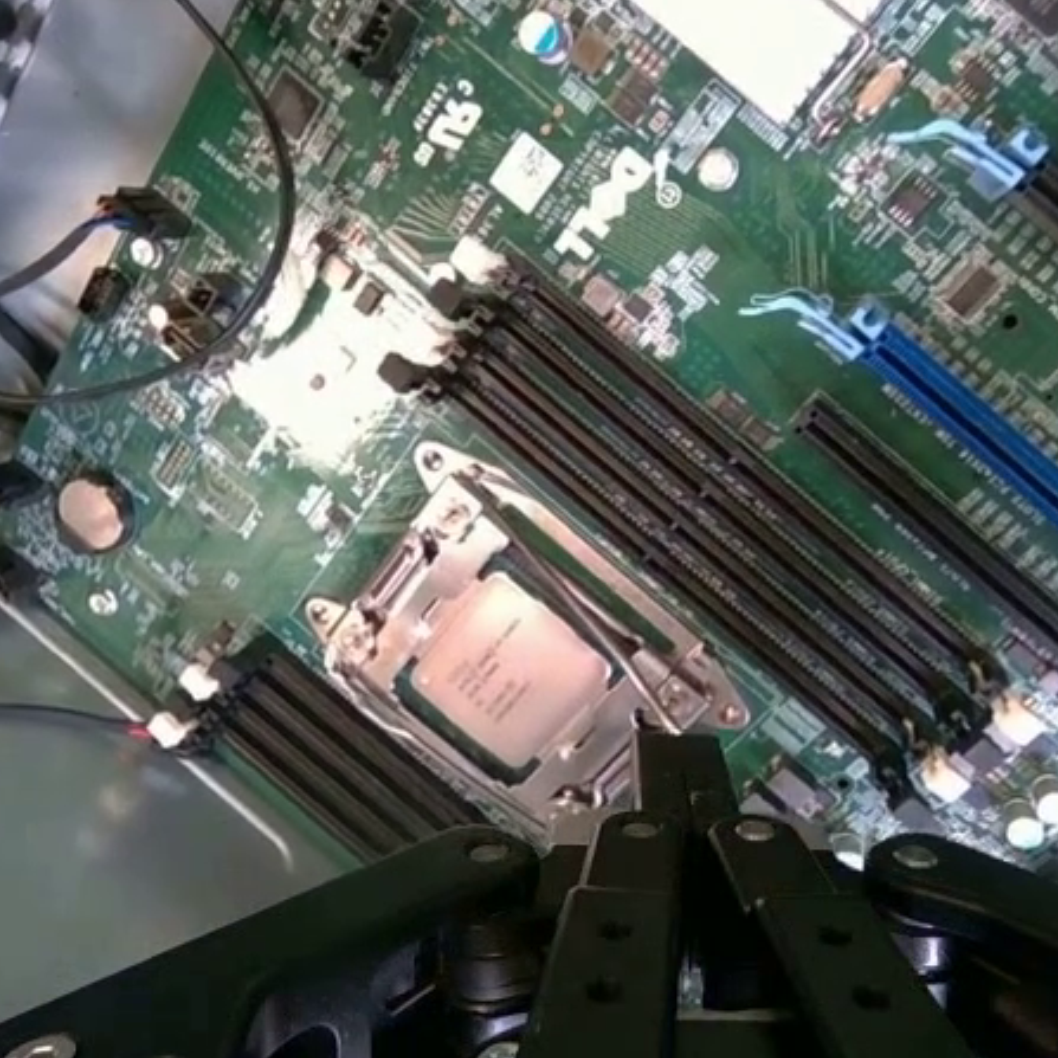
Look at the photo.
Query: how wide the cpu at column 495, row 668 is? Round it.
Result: 4 centimetres.
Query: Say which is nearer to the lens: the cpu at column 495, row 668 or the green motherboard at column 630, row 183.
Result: The green motherboard.
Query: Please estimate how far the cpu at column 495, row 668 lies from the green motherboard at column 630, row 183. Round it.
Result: 12 centimetres.
